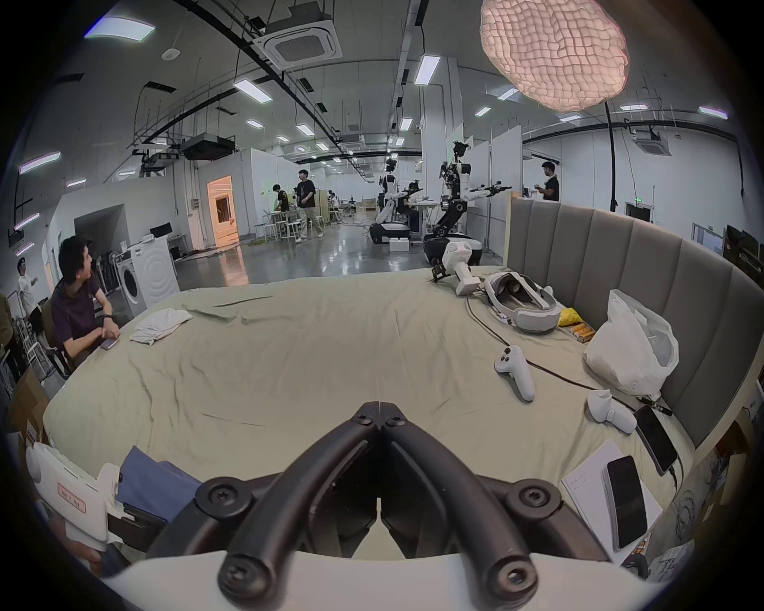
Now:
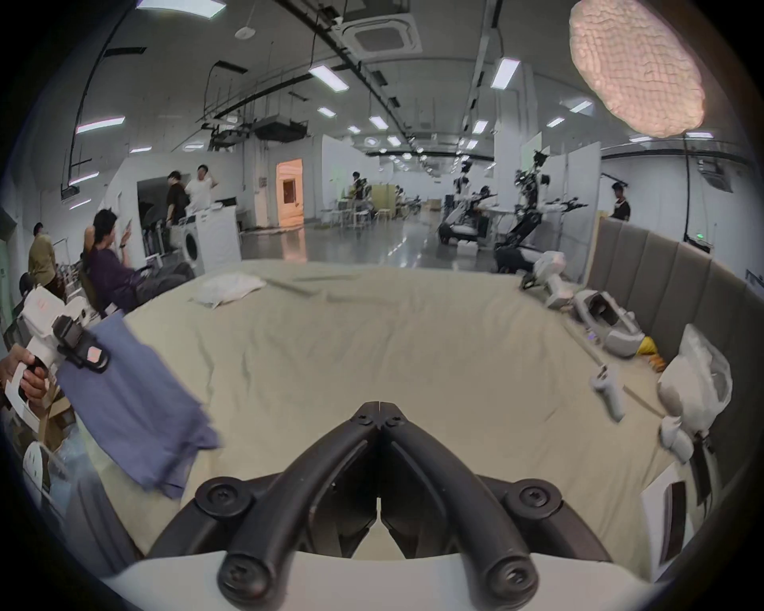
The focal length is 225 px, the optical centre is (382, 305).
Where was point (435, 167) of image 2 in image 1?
[367, 168]
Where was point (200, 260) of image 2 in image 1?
[140, 295]
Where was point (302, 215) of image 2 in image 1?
[237, 233]
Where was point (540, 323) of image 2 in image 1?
[443, 314]
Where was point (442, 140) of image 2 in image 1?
[370, 140]
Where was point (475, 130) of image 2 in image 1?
[402, 127]
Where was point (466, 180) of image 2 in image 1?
[391, 179]
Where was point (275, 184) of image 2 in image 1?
[207, 204]
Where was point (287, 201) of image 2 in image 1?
[221, 219]
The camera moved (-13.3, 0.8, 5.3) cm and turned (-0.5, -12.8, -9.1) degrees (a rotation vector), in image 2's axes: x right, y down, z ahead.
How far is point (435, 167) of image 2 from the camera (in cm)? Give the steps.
Same point in image 1: (367, 168)
Lens distortion: too large to triangulate
Estimated depth ≈ 598.2 cm
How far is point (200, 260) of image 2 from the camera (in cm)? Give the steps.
Same point in image 1: (140, 295)
Lens distortion: too large to triangulate
Estimated depth ≈ 199.3 cm
